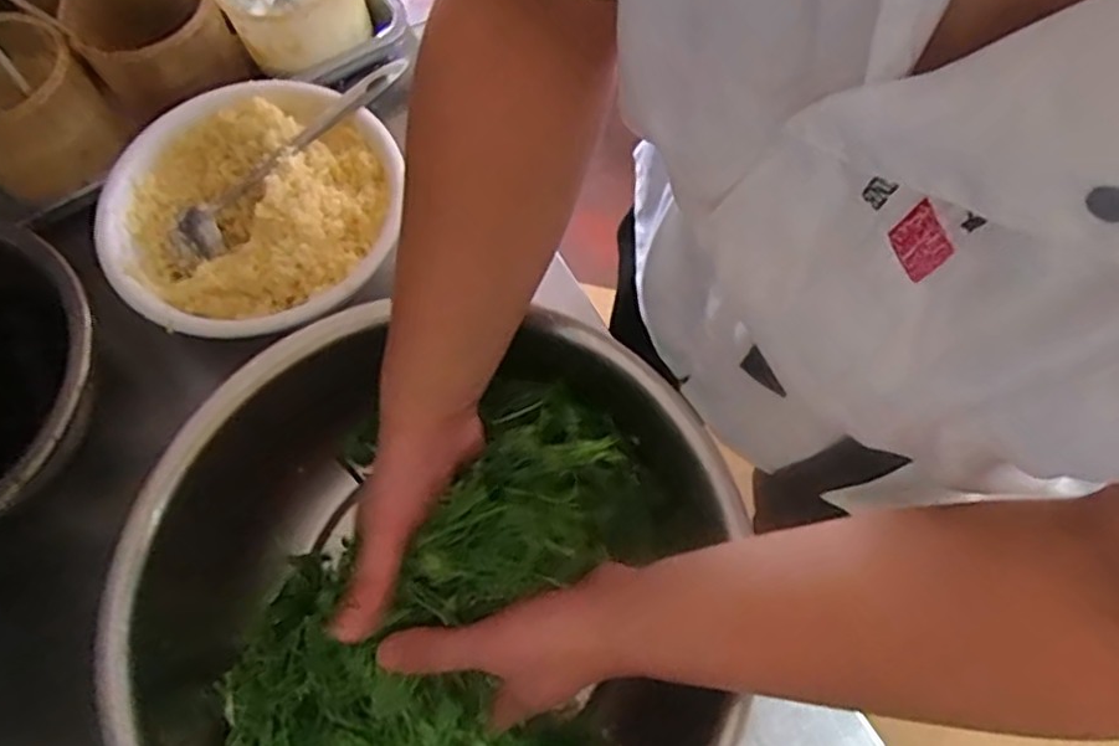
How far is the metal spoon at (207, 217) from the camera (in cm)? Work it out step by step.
Edges: (195, 260), (402, 58)
Real size across the line of sight ≈ 25.0 cm
Apparent size = sqrt((402 - 195)^2 + (260 - 58)^2) = 289 px
Focal length ≈ 760 px
Depth = focal length * real size / apparent size = 760 * 25.0 / 289 = 65.7 cm
